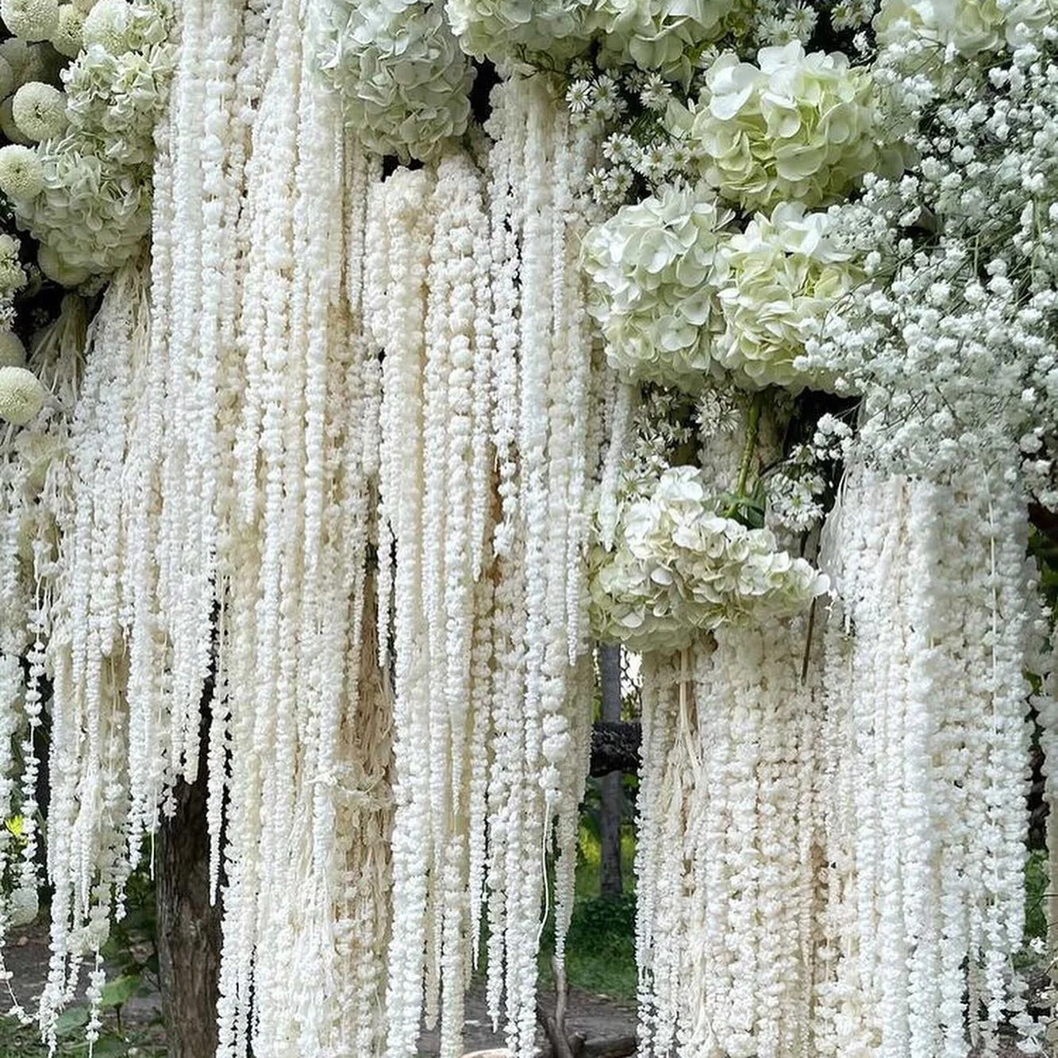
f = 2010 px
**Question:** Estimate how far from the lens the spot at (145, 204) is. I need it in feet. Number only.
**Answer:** 5.9

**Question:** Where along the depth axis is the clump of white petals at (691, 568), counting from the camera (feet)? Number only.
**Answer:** 5.4

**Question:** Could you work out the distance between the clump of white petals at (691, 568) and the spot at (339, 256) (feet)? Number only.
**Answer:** 1.3

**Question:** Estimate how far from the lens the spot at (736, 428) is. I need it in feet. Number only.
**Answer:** 5.5

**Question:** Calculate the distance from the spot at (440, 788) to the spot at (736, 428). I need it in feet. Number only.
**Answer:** 1.3

